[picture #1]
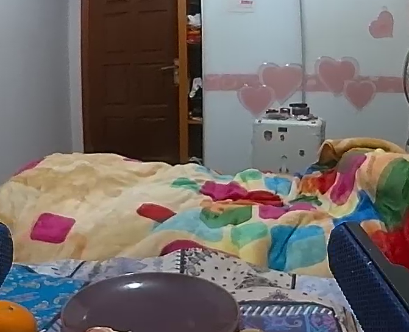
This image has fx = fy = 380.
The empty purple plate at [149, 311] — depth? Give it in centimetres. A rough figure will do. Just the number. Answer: 42
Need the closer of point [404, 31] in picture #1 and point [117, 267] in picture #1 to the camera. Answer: point [117, 267] in picture #1
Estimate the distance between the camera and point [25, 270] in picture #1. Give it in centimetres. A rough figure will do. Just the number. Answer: 59
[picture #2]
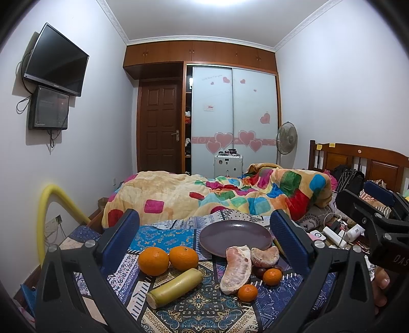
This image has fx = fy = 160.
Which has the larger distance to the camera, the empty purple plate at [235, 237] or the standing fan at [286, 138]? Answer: standing fan
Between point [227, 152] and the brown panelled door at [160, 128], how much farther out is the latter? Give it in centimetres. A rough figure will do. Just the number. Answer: 66
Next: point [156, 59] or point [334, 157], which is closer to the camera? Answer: point [334, 157]
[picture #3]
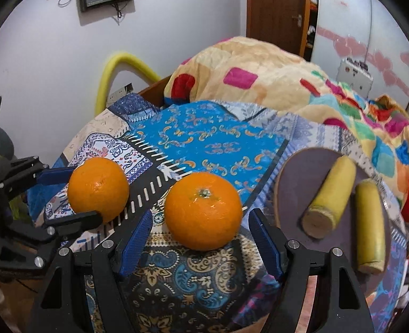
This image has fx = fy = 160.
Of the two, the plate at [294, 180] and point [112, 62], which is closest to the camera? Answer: plate at [294, 180]
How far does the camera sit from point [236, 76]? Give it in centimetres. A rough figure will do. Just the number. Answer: 43
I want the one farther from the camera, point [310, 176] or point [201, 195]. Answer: point [310, 176]
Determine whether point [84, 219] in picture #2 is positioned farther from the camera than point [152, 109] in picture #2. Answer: no
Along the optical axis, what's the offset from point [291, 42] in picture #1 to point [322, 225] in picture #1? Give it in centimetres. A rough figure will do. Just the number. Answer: -136
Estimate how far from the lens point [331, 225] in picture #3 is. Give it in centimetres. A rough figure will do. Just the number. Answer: 10
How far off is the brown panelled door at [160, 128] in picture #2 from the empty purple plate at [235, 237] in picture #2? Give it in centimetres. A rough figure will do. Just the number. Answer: 264
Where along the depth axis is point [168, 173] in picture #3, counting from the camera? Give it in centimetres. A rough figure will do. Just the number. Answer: 18
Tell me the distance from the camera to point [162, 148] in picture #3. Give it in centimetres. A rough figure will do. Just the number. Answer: 21
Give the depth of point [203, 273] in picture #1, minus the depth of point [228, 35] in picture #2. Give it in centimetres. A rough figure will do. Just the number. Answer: -126
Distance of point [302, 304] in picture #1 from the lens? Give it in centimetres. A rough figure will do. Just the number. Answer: 43
